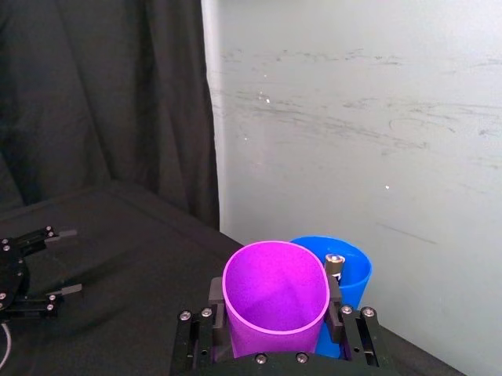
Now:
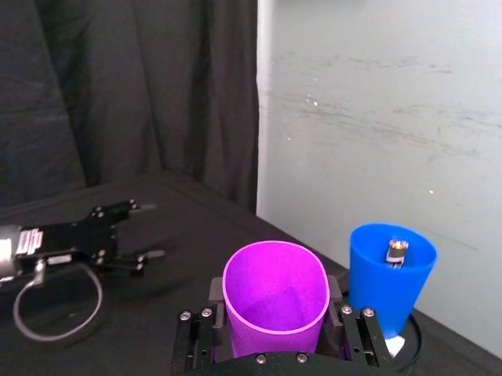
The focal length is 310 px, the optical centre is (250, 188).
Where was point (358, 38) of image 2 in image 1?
[304, 31]
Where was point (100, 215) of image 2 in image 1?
[6, 248]
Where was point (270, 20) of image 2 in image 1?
[215, 15]
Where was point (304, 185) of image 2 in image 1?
[264, 185]
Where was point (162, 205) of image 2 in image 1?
[107, 220]
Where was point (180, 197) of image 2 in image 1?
[127, 210]
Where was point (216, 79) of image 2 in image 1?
[163, 80]
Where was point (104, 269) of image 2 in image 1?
[9, 314]
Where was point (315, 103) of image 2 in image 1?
[268, 101]
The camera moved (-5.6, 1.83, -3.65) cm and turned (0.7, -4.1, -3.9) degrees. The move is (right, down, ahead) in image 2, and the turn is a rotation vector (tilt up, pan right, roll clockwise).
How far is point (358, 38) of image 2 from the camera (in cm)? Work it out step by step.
Same point in image 1: (304, 31)
Lens distortion: small
With the camera's turn undone = (304, 31) rotated by (-0.7, 4.1, 3.9) degrees = (337, 38)
Disparity in x = 337 - 358 = -21 px
Pixels from centre = 337 - 250 = 87 px
Depth = (focal length × move right - pixels from centre × move ahead) / disparity = (310 × (-5.6) - 87 × (-3.65)) / (-21) = (-1736 - (-317.55)) / (-21) = -1418.45 / (-21) = 67.5 cm
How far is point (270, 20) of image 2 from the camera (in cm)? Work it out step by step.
Same point in image 1: (215, 15)
Lens distortion: small
With the camera's turn undone = (215, 15) rotated by (-0.7, 4.1, 3.9) degrees = (249, 19)
Disparity in x = 249 - 270 = -21 px
Pixels from centre = 249 - 250 = -1 px
Depth = (focal length × move right - pixels from centre × move ahead) / disparity = (310 × (-5.6) - (-1) × (-3.65)) / (-21) = (-1736 - 3.65) / (-21) = -1739.65 / (-21) = 82.8 cm
